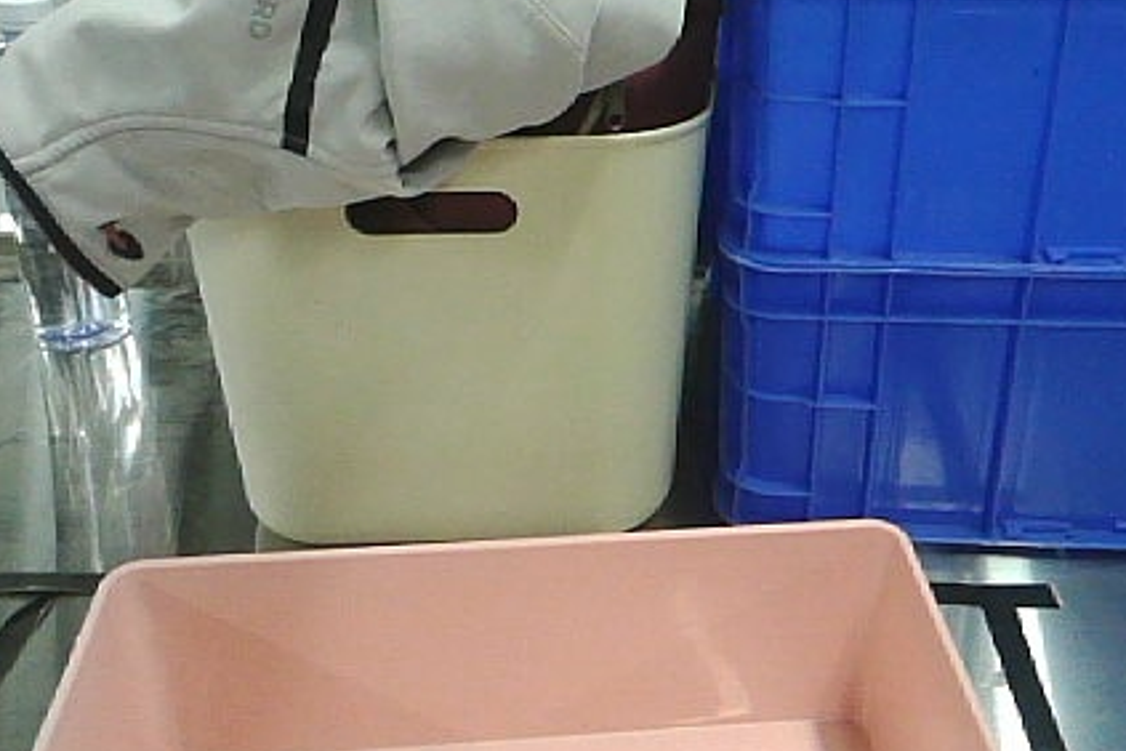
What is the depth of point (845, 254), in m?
0.612
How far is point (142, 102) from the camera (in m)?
0.483
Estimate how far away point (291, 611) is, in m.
0.533
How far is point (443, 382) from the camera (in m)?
0.633
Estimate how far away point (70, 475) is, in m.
0.758
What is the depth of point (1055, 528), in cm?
68.3
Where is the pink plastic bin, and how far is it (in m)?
(781, 720), 0.574 m
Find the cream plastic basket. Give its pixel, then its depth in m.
(496, 344), 0.626 m
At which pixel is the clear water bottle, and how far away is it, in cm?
(78, 312), 86.7 cm
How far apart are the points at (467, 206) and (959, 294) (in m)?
0.237
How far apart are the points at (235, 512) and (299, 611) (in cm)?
20.7
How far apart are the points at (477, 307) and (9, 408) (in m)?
0.383
